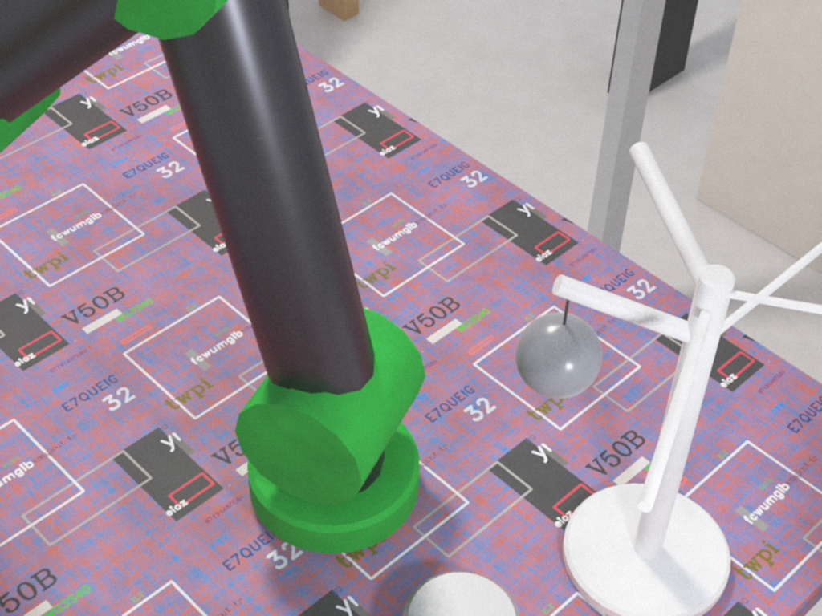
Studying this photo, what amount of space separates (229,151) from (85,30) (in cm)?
11.2

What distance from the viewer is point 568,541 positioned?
103.5cm

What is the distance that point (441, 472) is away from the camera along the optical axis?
1.096m

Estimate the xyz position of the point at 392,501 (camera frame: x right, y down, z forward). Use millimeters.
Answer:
(-14, 148, 1031)

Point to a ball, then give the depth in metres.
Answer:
[558,355], 0.857 metres

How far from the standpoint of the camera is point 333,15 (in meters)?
3.204

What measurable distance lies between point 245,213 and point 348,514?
11.01 inches

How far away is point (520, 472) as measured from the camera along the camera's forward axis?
109.8 centimetres

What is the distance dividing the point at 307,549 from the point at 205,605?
87 mm

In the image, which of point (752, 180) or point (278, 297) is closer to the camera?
point (278, 297)

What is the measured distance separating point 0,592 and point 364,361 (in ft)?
1.072

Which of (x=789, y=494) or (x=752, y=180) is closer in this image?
(x=789, y=494)

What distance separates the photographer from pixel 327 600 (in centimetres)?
100.8

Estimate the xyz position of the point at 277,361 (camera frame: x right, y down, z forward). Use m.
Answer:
(-0.093, 0.037, 0.940)

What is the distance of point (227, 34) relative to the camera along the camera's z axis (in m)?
0.772

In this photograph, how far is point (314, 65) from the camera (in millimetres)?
1494

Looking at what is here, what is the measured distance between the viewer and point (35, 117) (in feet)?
2.804

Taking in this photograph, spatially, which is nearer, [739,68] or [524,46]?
[739,68]
